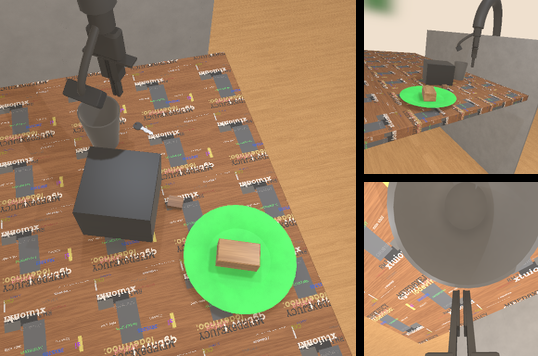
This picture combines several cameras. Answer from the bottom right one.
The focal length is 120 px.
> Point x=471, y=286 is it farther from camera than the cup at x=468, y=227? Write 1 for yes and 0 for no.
0
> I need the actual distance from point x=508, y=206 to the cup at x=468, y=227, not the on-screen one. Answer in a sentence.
The 3D distance between point x=508, y=206 and the cup at x=468, y=227 comes to 6.9 cm.
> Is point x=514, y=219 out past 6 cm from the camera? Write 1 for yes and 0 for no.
1
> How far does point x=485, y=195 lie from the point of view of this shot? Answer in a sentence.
Point x=485, y=195 appears at a camera distance of 12.7 cm.
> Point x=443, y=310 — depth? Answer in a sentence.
Measured from the camera, point x=443, y=310 is 25.6 cm away.
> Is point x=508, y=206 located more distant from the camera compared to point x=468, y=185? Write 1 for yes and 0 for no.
0
